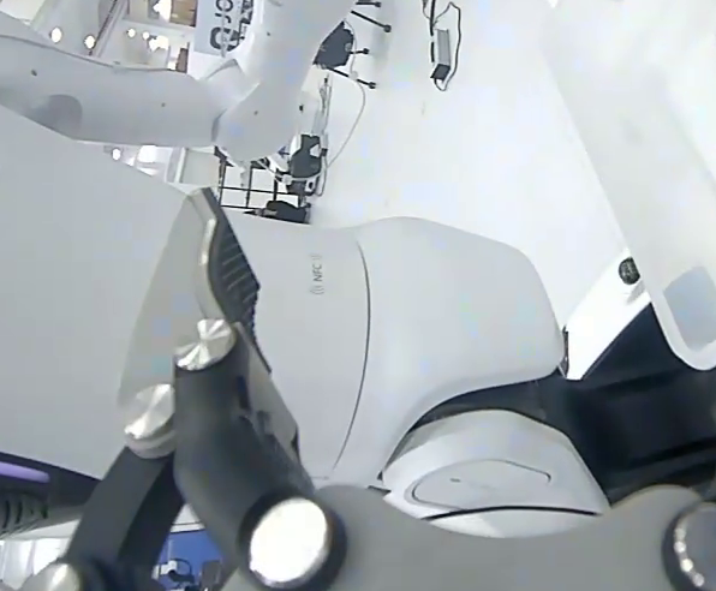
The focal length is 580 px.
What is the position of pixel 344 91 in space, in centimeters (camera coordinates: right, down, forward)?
(-8.8, -146.5, 416.5)

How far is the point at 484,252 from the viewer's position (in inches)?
22.04

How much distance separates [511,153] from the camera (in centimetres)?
197.2

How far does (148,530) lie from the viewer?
0.094 meters

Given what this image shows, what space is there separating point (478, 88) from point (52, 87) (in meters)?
1.961

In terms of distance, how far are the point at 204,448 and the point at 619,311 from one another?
108.8cm

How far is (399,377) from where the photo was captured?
1.577 feet

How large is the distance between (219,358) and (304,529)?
3.0 cm

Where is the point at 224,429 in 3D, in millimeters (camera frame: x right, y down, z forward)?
(-16, 17, 84)

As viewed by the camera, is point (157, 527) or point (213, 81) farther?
point (213, 81)

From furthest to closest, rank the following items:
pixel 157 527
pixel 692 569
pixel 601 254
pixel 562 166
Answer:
pixel 562 166, pixel 601 254, pixel 157 527, pixel 692 569

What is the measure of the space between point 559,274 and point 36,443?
1485mm

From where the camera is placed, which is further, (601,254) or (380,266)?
(601,254)

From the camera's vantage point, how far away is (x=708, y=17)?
1.161ft

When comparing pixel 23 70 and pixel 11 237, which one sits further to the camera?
pixel 23 70

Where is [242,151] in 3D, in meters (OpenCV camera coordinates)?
(-0.138, -0.176, 0.741)

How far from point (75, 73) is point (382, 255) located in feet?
1.177

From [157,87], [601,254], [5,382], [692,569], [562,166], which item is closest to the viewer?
[692,569]

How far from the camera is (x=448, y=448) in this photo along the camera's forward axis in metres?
0.492

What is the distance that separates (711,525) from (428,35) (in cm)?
310.4

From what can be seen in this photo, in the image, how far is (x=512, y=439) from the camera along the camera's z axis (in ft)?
1.682

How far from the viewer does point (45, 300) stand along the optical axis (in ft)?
1.247

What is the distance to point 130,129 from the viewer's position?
0.657 meters
